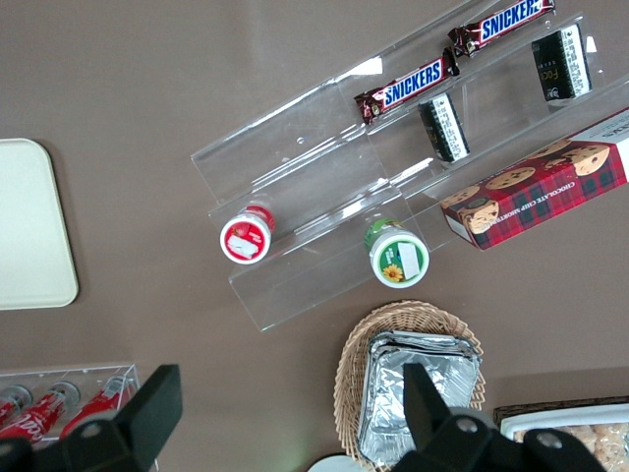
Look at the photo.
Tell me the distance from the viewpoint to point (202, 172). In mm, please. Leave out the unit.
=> 557
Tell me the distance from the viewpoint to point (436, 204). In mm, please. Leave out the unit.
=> 525
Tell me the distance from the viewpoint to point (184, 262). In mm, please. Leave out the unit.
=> 595
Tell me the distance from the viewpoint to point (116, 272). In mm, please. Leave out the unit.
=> 600
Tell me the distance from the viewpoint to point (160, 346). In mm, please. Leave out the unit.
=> 631
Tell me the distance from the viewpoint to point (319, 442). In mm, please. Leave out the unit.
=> 675
